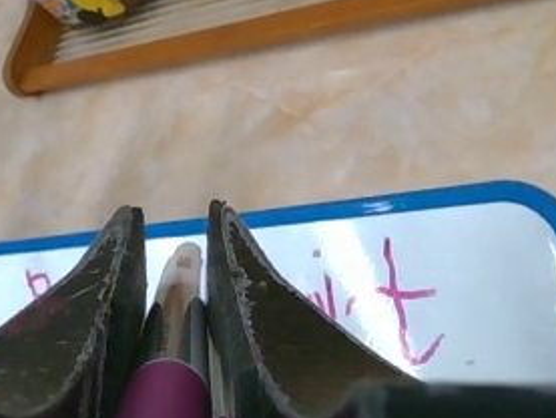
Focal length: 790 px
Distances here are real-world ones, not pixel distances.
Compute the norm of the vector from the spot at pixel (193, 41) to the spot at pixel (494, 274). 14.2 inches
How far from the camera would you say the spot at pixel (494, 274) is? 9.6 inches
Depth of the spot at pixel (133, 47) from the viewer? 23.2 inches
